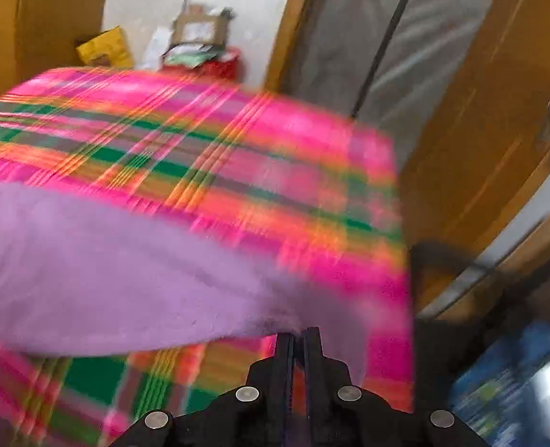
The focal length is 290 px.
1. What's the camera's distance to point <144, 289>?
Around 7.3 inches.
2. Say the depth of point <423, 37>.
It's roughly 43.8 inches from the lens.
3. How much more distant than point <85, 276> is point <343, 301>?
Around 1.5 inches, I think.
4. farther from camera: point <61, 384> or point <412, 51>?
Farther: point <412, 51>
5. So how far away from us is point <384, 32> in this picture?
That's 45.6 inches.
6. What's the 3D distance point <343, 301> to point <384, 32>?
Straight line: 57.5 inches.
